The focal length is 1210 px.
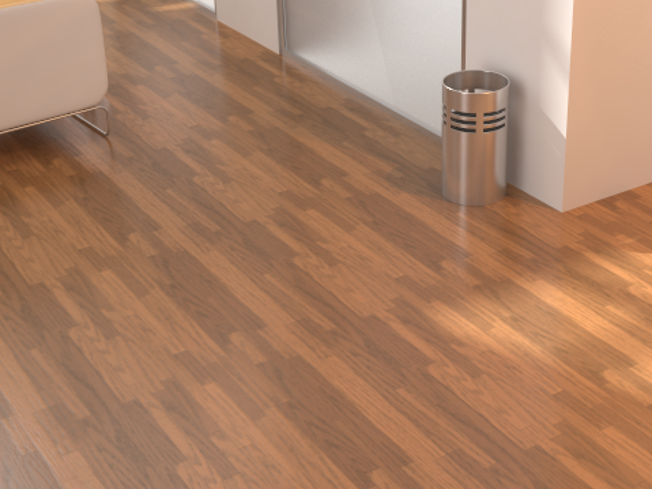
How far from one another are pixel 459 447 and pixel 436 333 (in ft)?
1.85

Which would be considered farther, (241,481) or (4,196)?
(4,196)

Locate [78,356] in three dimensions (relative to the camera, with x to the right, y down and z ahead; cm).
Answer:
(-74, 33, 369)

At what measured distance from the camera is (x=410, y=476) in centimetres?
313

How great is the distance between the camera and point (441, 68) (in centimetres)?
486

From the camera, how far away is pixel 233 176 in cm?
478

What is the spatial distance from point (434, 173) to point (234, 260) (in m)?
0.99

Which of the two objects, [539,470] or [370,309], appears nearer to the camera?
[539,470]

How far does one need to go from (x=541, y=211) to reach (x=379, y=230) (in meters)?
0.61

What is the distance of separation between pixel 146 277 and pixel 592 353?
1502 mm

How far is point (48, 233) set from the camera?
4404mm

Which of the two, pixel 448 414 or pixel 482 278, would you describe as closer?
pixel 448 414

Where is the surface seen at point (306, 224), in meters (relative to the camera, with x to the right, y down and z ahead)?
(-0.07, -0.08, 4.40)

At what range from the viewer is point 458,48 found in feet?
15.5

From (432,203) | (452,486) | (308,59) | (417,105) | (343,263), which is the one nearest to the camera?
(452,486)

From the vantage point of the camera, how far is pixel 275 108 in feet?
17.7

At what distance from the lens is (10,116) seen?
4830 mm

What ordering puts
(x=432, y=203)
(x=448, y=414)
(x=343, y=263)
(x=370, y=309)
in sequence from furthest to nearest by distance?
1. (x=432, y=203)
2. (x=343, y=263)
3. (x=370, y=309)
4. (x=448, y=414)

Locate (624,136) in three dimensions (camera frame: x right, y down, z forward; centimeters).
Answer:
(111, -40, 442)

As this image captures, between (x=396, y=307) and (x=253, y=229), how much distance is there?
747 millimetres

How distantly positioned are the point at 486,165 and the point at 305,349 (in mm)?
1148

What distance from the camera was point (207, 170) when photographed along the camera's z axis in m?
4.84

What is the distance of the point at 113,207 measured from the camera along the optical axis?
457 cm
